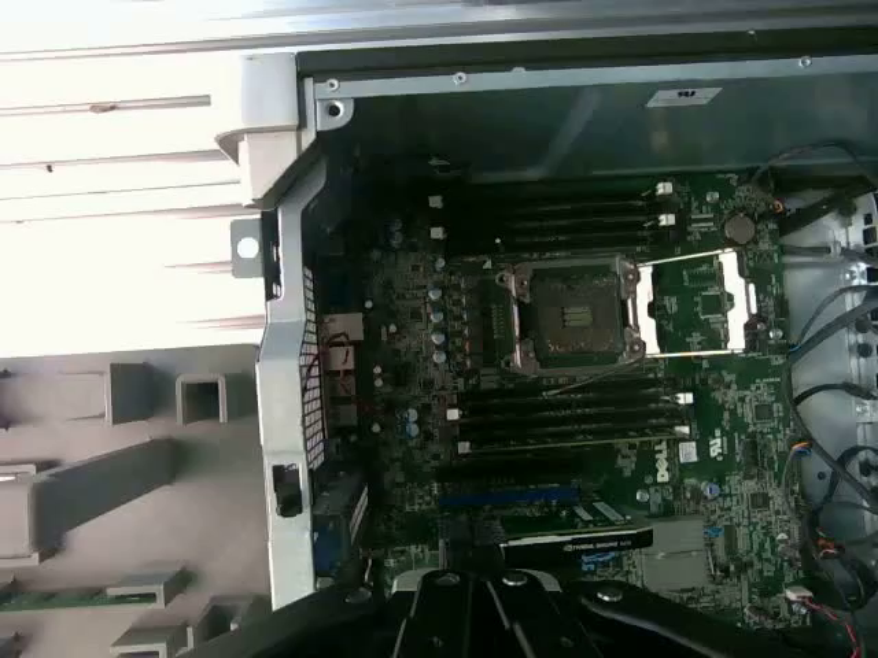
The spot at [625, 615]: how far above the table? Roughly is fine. ~10 in
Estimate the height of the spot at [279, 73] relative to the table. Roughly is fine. ~7 in
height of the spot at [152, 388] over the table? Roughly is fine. ~0 in
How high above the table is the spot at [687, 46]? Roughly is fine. ~7 in
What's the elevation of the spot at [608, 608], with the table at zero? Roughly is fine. ~10 in
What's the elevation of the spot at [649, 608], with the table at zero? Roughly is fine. ~10 in
